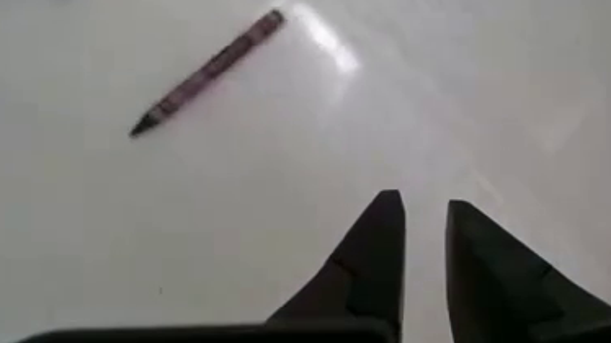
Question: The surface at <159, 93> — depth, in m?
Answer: About 0.264 meters.

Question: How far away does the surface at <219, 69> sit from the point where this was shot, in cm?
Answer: About 26.4 centimeters.

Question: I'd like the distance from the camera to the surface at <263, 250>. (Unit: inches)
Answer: About 10.1 inches.

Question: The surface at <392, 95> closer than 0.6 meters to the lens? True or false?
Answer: True.

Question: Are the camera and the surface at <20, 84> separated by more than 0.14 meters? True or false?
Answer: True.

